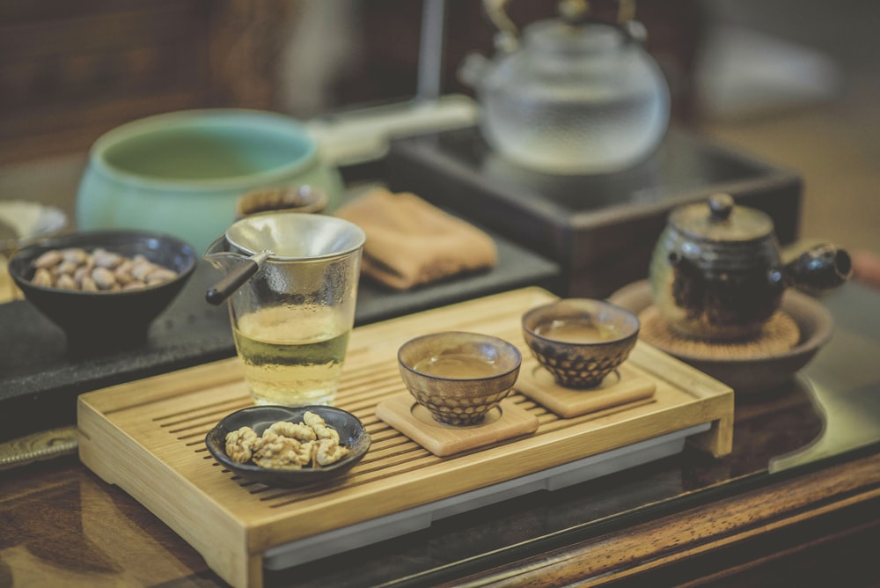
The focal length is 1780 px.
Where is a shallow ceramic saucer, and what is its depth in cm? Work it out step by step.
Position in the image: (758, 364)
Endpoints: (608, 299), (817, 350)
Size in pixels = √((817 − 608)² + (350 − 299)²) = 215 px
Real size ≈ 13.3 cm
Distance = focal length × real size ÷ size in pixels = 1780 × 13.3 ÷ 215 = 110.1 cm
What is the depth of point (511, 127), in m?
1.36
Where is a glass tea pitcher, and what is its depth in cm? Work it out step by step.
Position in the image: (289, 300)
Endpoints: (285, 212), (296, 404)
Size in pixels = √((296 − 285)² + (404 − 212)²) = 192 px
Real size ≈ 10.7 cm
Distance = focal length × real size ÷ size in pixels = 1780 × 10.7 ÷ 192 = 99.2 cm
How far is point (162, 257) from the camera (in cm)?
111.4
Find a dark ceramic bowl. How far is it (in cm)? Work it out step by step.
Position in the image: (106, 306)
Endpoints: (28, 299), (192, 273)
Size in pixels = √((192 − 28)² + (299 − 273)²) = 166 px
Real size ≈ 10.0 cm
Distance = focal length × real size ÷ size in pixels = 1780 × 10.0 ÷ 166 = 107.2 cm
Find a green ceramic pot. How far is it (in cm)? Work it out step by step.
Position in the image: (194, 170)
Endpoints: (78, 191), (316, 149)
Size in pixels = √((316 − 78)² + (191 − 149)²) = 242 px
Real size ≈ 17.3 cm
Distance = focal length × real size ÷ size in pixels = 1780 × 17.3 ÷ 242 = 127.2 cm
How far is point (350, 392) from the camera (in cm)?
104.0
